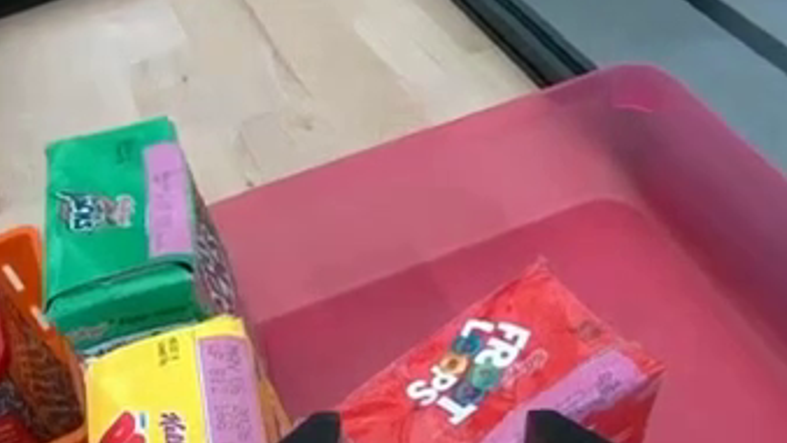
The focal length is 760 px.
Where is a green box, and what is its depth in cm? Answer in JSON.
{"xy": [138, 280], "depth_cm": 19.6}
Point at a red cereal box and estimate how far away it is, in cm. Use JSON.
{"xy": [527, 355], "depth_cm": 16.3}
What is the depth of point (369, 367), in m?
0.313
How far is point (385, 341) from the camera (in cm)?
32.0
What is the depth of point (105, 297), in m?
0.194
